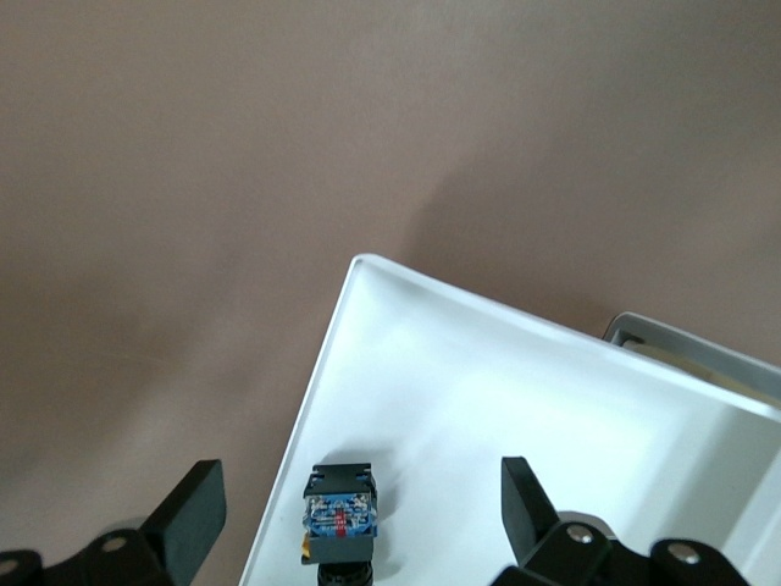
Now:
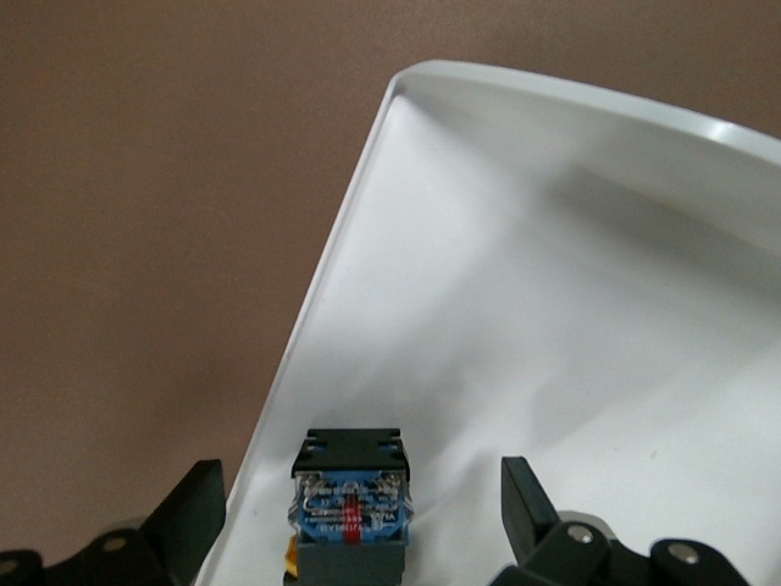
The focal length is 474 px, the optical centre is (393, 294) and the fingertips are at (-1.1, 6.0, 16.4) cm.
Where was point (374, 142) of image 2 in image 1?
[345, 291]
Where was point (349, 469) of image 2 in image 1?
[337, 493]
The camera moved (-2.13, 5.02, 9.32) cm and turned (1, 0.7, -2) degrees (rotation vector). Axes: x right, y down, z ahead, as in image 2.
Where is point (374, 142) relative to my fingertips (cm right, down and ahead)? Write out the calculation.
Same point in image 1: (345, 291)
Lens distortion: small
Without the rotation = (345, 291) rotated by (-1, -0.7, 2) degrees = (339, 297)
Parallax in y = 297 - 142 = 155 px
Pixels from centre = 297 - 294 = 3 px
Depth = (focal length × move down - pixels from centre × move ahead) / parallax = (474 × 5.02 - 3 × 9.32) / 155 = (2379.48 - 27.96) / 155 = 2351.52 / 155 = 15.2 cm
Right of the camera = (x - centre x) × depth / focal length = (374 - 393) × 15.2 / 474 = -0.6 cm
Down from the camera = (y - centre y) × depth / focal length = (142 - 294) × 15.2 / 474 = -4.9 cm
Offset = (right, down, depth) - fingertips = (-0.6, -4.9, 15.2) - (-1.1, 6.0, 16.4) = (0.5, -10.9, -1.2) cm
Between the fingers? no
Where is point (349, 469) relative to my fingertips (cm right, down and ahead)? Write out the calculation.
Same point in image 1: (337, 493)
Lens distortion: small
Without the rotation = (337, 493) rotated by (-1, -0.7, 2) degrees = (324, 501)
Parallax in y = 501 - 469 = 32 px
Pixels from centre = 501 - 294 = 207 px
Depth = (focal length × move down - pixels from centre × move ahead) / parallax = (474 × 5.02 - 207 × 9.32) / 32 = (2379.48 - 1929.24) / 32 = 450.24 / 32 = 14.1 cm
Right of the camera = (x - centre x) × depth / focal length = (349 - 393) × 14.1 / 474 = -1.3 cm
Down from the camera = (y - centre y) × depth / focal length = (469 - 294) × 14.1 / 474 = 5.2 cm
Offset = (right, down, depth) - fingertips = (-1.3, 5.2, 14.1) - (-1.1, 6.0, 16.4) = (-0.2, -0.8, -2.3) cm
Between the fingers? maybe
